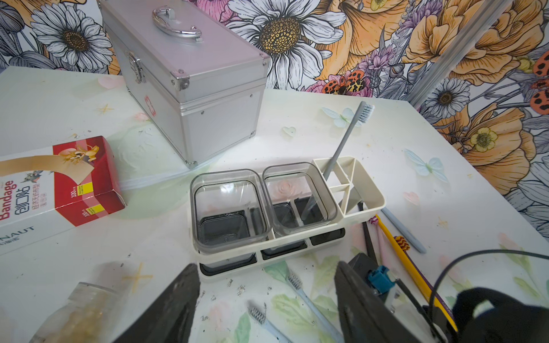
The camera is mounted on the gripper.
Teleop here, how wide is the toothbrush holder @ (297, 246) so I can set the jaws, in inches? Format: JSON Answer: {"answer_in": 5.0}
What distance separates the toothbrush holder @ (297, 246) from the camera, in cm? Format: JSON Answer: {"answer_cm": 27.9}
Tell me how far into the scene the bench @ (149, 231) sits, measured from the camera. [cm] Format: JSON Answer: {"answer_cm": 26.8}
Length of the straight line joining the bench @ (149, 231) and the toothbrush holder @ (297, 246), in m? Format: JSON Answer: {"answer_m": 0.209}
